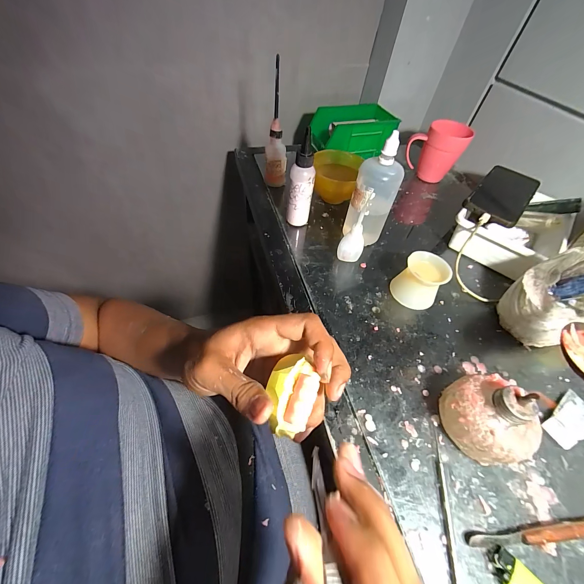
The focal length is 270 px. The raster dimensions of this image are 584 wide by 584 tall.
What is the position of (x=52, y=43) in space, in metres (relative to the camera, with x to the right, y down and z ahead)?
(-0.379, -0.395, 0.409)

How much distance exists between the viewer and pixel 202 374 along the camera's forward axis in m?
0.200

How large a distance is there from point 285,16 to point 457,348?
25.97 inches

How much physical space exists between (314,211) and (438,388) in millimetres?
340

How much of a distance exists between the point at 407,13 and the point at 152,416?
2.492 feet

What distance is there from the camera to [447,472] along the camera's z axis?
261 millimetres

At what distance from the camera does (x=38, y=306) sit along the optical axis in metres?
0.279

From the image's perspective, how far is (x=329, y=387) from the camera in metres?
0.208

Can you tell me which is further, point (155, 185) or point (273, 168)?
point (155, 185)

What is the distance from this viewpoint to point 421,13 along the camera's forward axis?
1.600 ft

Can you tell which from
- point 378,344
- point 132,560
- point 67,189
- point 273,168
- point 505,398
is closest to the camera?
point 132,560

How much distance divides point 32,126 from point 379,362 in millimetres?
794

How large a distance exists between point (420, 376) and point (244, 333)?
0.728 ft

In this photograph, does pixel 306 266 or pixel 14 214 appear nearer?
pixel 306 266

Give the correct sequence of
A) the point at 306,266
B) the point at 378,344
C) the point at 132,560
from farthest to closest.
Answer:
the point at 306,266, the point at 378,344, the point at 132,560

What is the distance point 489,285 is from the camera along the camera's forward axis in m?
0.407

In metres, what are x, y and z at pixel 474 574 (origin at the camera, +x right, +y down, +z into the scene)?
(0.145, 0.224, 0.221)

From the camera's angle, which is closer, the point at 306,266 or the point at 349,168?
the point at 306,266

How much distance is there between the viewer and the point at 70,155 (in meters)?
0.593

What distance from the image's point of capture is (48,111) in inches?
19.97

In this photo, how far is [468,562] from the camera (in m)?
0.225

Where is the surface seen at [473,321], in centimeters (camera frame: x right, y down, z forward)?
(24.5, 3.9, 36.7)

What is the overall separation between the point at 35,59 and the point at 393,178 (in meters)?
0.606
